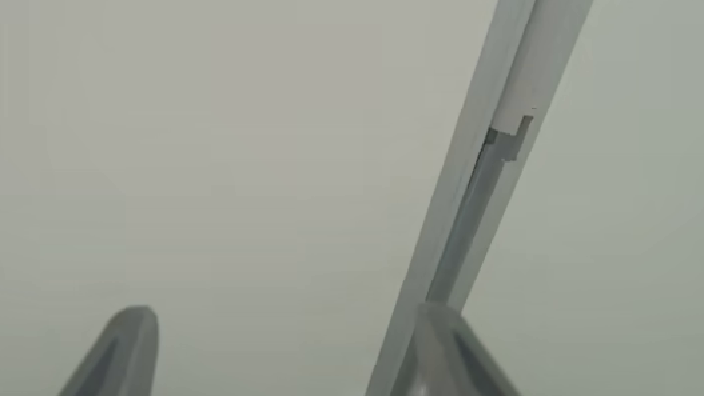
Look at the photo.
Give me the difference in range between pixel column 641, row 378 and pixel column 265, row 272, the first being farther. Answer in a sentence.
Subtracting the depth of pixel column 265, row 272 from that of pixel column 641, row 378 gives 21.5 cm.
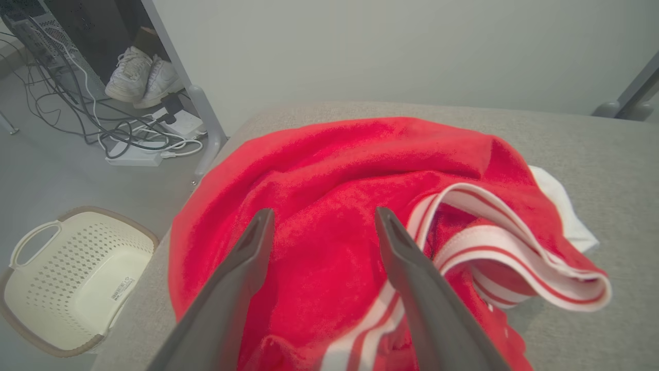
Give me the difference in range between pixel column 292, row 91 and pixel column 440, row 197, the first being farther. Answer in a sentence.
Subtracting the depth of pixel column 440, row 197 from that of pixel column 292, row 91 gives 45.1 cm.
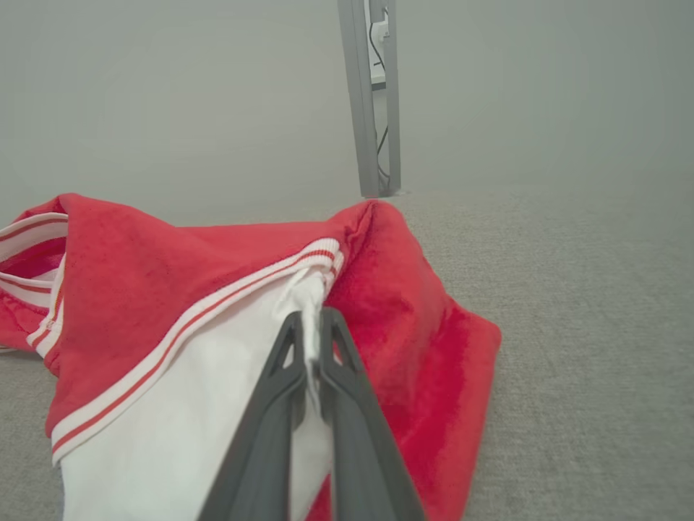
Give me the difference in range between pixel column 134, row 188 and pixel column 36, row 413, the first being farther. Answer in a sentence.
Subtracting the depth of pixel column 36, row 413 from that of pixel column 134, row 188 gives 46.8 cm.
